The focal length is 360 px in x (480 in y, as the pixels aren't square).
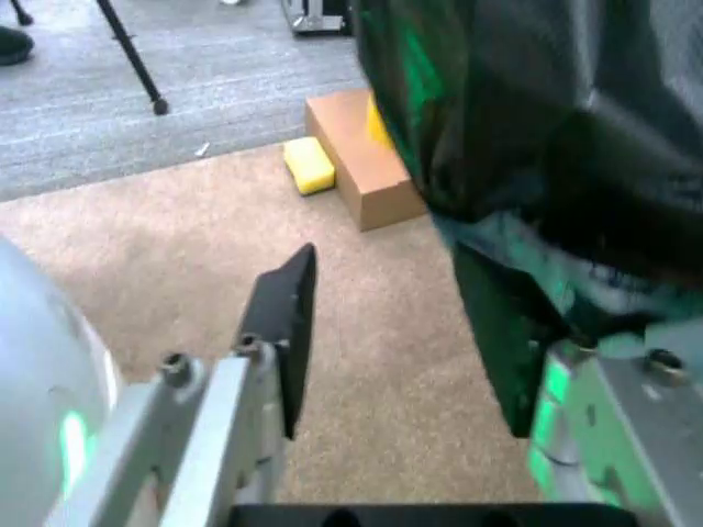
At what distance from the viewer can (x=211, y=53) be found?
1005 millimetres

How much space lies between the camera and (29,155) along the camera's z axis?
25.96 inches

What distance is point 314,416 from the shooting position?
0.40 metres

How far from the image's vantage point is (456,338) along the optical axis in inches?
18.99

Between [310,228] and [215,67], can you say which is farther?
[215,67]

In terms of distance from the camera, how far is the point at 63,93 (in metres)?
0.81

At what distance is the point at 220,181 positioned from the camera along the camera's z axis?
64.3 cm

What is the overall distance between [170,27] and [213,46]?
0.644ft

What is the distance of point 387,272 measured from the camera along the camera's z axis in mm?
549

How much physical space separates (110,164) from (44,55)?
52.2cm

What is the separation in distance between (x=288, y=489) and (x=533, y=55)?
0.35m

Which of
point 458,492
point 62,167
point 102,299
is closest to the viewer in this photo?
point 458,492

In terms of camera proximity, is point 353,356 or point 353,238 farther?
point 353,238

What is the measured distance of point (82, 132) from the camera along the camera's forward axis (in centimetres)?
71.9

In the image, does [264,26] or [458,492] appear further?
[264,26]

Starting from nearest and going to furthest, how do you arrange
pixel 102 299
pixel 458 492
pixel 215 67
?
1. pixel 458 492
2. pixel 102 299
3. pixel 215 67

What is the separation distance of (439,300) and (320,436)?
0.24 meters

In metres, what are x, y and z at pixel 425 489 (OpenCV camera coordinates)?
(0.080, 0.169, 0.358)

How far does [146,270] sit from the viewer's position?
0.51 metres

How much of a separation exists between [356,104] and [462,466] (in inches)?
21.94

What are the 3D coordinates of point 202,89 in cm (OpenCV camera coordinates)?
(-35.3, -32.5, 86.9)

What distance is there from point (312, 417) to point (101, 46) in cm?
105.8

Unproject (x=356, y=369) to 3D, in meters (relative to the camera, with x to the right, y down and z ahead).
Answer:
(0.012, 0.095, 0.438)
